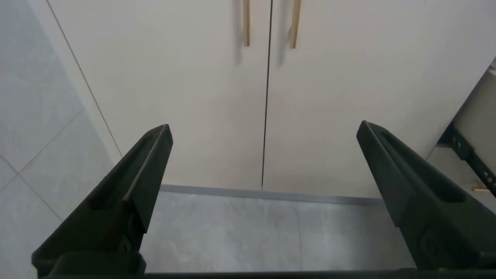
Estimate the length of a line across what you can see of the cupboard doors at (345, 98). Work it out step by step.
Actual size ≈ 37.8 cm
Endpoints: (269, 98), (465, 98)
Apparent size = 465 - 269 = 196 px
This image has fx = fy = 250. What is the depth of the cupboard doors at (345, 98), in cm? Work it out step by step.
Distance from the camera = focal length · actual size / apparent size = 250 · 37.8 / 196 = 48.2 cm
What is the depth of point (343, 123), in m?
0.541
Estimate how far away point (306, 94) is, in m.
0.500
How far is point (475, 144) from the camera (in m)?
0.459
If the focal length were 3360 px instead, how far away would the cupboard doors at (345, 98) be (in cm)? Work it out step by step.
Distance from the camera = focal length · actual size / apparent size = 3360 · 37.8 / 196 = 648.0 cm
